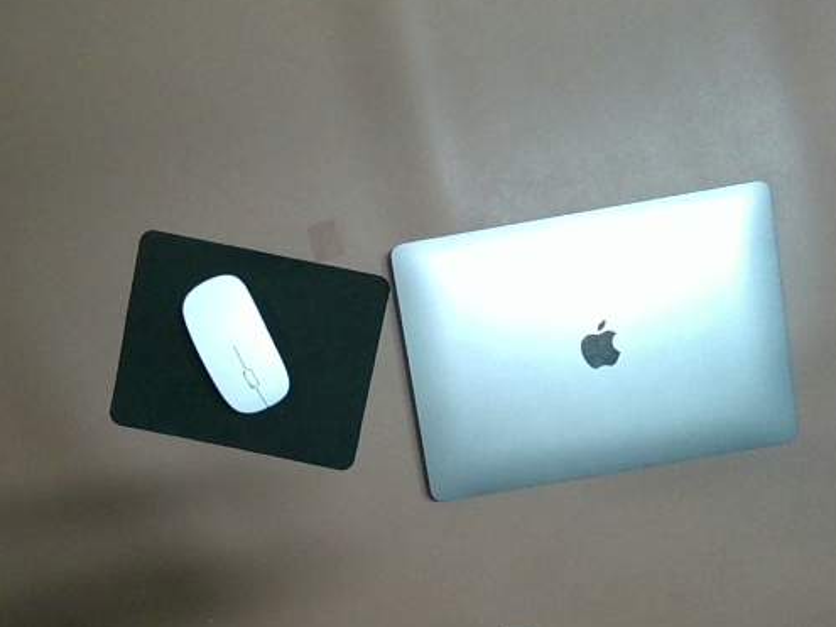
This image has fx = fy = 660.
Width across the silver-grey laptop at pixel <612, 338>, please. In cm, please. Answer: About 20.7 centimeters across.
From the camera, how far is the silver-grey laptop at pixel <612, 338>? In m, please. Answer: Looks like 0.521 meters.
